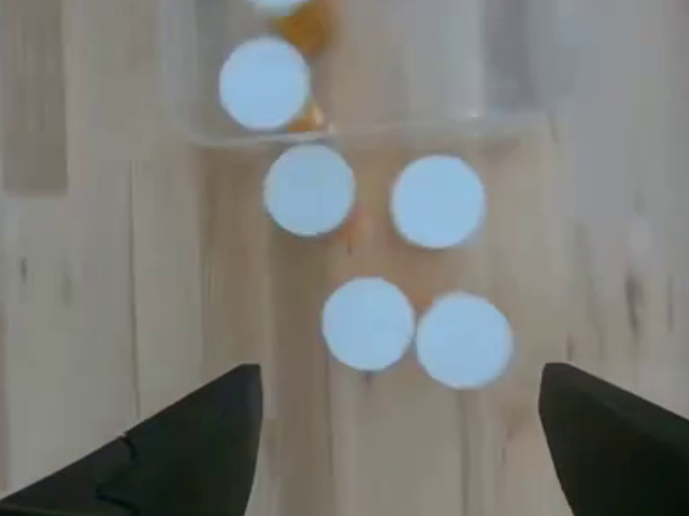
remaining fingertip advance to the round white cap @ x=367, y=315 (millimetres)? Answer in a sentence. The gripper's remaining advance to be level with the round white cap @ x=367, y=315 is 165 millimetres.
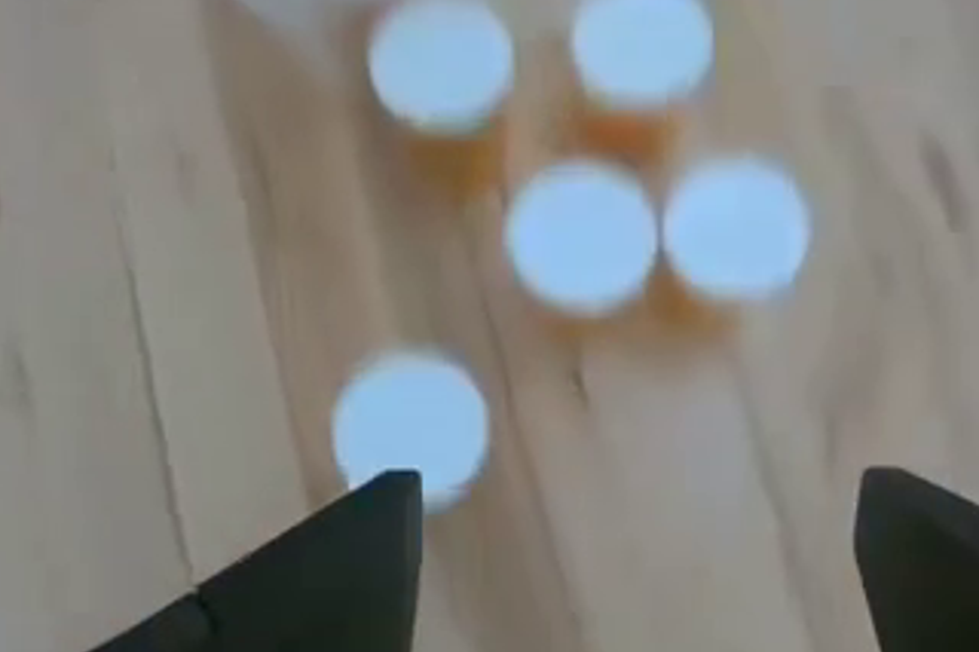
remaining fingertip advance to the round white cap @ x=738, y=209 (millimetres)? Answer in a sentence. The gripper's remaining advance to be level with the round white cap @ x=738, y=209 is 199 millimetres.
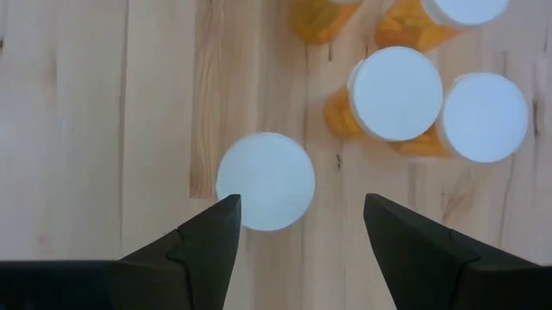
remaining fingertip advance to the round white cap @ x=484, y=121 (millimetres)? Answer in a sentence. The gripper's remaining advance to be level with the round white cap @ x=484, y=121 is 38 millimetres.
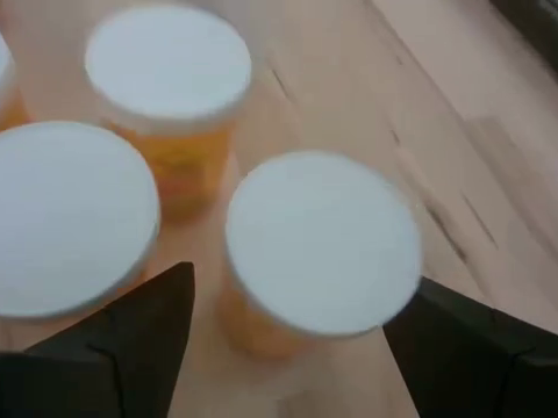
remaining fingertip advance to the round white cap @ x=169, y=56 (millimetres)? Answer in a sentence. The gripper's remaining advance to be level with the round white cap @ x=169, y=56 is 13 millimetres.
